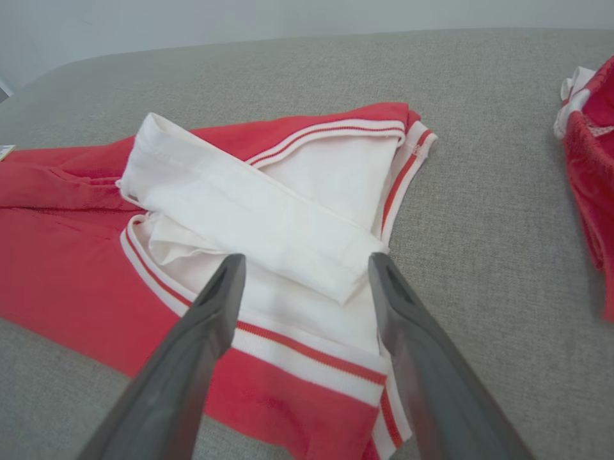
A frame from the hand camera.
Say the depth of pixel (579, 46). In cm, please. I'd say 22.0cm.
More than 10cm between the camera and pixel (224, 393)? yes
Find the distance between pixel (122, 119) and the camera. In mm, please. 294mm from the camera.
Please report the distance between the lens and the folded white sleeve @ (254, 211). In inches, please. 5.8in.
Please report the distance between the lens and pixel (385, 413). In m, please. I'd say 0.110m.
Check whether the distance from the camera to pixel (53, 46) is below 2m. yes
